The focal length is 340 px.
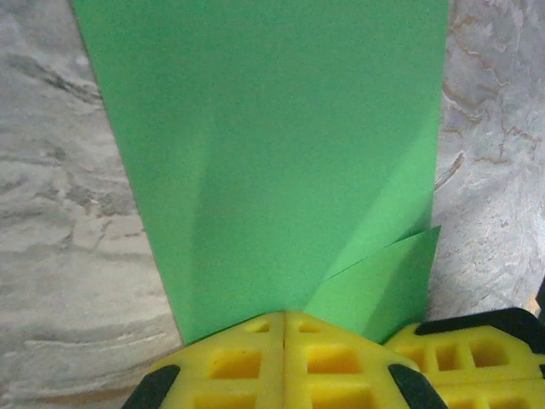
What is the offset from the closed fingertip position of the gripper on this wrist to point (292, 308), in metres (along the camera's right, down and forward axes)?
(0.003, -0.006, 0.002)

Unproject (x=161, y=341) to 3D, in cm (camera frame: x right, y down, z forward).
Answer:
(-2.5, 2.9, 7.2)

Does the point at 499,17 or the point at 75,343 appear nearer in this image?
the point at 75,343

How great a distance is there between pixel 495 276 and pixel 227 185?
209 millimetres

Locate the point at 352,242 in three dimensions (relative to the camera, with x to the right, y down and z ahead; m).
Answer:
(0.024, 0.012, 0.105)

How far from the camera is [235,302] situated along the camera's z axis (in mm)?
81

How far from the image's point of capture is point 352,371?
7.0 centimetres

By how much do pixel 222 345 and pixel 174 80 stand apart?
2.13 inches

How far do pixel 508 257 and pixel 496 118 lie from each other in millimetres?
113

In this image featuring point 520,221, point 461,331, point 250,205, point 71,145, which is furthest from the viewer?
point 520,221

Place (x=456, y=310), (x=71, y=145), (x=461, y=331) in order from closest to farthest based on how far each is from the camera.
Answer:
1. (x=71, y=145)
2. (x=461, y=331)
3. (x=456, y=310)

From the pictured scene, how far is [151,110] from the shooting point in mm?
59

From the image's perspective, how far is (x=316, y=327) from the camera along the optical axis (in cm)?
8.0

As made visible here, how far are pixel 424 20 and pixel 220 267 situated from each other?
9.5 centimetres

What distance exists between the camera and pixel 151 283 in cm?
6.7

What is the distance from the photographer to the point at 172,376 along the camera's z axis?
0.197 ft

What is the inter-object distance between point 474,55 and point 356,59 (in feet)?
0.228

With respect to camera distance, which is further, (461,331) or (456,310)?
(456,310)

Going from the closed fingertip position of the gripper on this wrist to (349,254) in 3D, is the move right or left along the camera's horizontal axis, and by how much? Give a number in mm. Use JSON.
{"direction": "right", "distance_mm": 22}

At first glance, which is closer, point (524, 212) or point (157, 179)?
point (157, 179)

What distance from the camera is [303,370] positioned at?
62 mm

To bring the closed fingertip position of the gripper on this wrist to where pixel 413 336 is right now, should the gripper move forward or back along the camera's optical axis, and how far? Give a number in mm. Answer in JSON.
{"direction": "forward", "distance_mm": 30}

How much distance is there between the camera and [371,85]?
0.094 meters

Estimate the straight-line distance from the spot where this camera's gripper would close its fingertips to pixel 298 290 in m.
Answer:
0.012

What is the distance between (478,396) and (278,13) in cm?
11.6

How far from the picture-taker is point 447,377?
10.5 cm

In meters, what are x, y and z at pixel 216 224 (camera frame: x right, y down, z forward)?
(-0.013, 0.004, 0.073)
